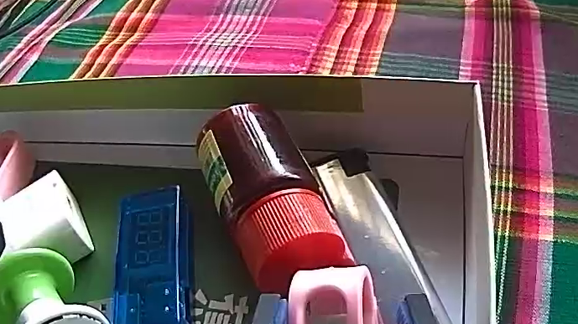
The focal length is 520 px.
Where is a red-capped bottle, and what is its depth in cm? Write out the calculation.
Location: (278, 218)
Opposite edges: (221, 218), (313, 175)
Size in the image = sqrt((313 - 221)^2 + (218 - 175)^2) = 102 px
True size: about 2.9 cm
Distance = focal length * true size / size in the image = 520 * 2.9 / 102 = 14.8 cm
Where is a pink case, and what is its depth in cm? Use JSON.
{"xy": [333, 290], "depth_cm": 11.6}
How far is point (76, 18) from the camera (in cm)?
29.2
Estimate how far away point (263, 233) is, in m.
0.136
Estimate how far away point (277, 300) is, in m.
0.113
